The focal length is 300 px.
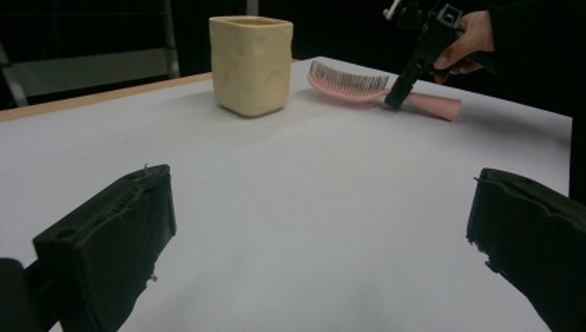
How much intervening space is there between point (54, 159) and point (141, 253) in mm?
271

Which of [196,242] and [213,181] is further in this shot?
[213,181]

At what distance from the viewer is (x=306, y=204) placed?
24.8 cm

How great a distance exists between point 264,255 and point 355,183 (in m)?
0.119

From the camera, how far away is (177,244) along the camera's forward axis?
0.200 metres

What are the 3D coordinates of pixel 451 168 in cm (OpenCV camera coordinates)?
(16.8, 0.2, 31.7)

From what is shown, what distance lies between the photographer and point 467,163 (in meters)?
0.327

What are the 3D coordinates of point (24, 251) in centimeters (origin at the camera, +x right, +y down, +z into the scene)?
(-16.7, 5.3, 18.5)

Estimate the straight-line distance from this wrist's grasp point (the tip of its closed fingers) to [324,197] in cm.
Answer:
14.6

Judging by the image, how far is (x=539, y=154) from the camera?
36.1 centimetres

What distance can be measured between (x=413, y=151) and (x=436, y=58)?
0.127 m

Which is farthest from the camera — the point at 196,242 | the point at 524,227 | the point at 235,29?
the point at 235,29

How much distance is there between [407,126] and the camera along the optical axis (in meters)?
0.402

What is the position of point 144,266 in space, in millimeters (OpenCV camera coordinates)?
(-38, 25, 76)

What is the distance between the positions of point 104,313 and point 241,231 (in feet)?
0.503

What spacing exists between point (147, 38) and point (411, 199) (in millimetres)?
1882

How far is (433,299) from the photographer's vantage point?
179 mm

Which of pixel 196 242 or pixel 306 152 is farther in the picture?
pixel 306 152

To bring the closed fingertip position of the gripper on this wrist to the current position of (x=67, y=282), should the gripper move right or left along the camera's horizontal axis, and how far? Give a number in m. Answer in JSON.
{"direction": "left", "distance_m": 0.053}

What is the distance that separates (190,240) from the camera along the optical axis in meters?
0.204

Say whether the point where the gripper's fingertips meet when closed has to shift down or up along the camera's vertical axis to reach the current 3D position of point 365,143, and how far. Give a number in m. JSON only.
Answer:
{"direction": "up", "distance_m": 0.035}

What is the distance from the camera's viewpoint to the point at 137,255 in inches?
2.87

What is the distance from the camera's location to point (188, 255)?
0.194 meters

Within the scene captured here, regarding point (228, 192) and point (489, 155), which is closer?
point (228, 192)

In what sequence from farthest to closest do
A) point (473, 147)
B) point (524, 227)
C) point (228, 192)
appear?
1. point (473, 147)
2. point (228, 192)
3. point (524, 227)

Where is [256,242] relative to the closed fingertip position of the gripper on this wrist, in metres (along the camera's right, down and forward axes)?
(-0.035, 0.045, 0.094)

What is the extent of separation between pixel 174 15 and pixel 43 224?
176.7cm
